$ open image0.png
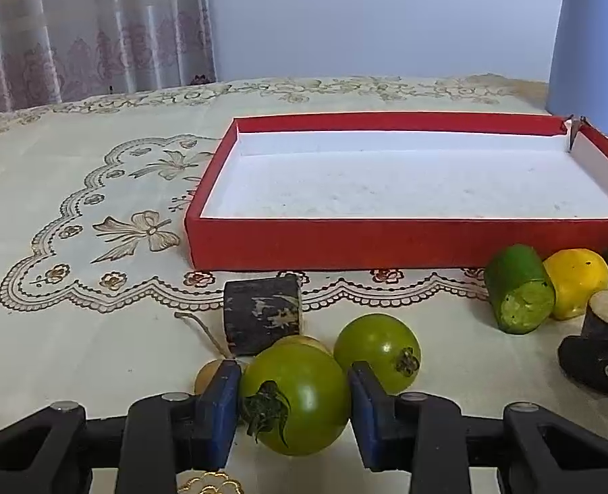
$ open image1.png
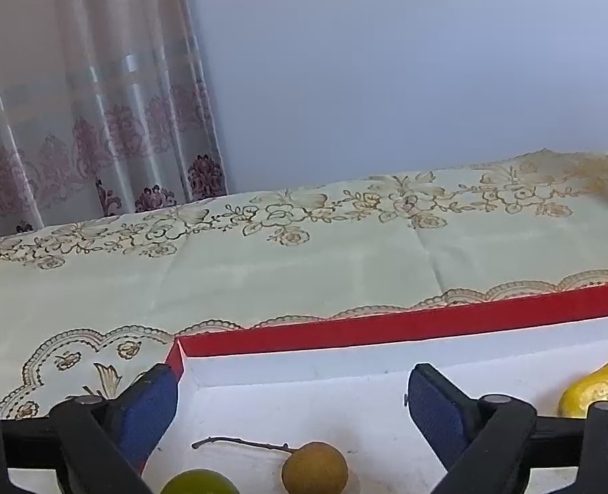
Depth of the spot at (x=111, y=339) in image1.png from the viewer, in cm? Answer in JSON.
{"result_cm": 32.9}
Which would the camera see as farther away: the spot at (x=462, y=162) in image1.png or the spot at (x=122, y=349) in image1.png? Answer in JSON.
{"result": "spot at (x=462, y=162) in image1.png"}
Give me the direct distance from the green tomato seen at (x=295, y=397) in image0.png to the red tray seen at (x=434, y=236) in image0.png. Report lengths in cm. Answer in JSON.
{"result_cm": 16.1}
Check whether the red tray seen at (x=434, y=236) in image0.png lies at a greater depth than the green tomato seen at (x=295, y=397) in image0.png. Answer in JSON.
{"result": true}
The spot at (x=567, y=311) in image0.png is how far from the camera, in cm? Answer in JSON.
{"result_cm": 23.4}
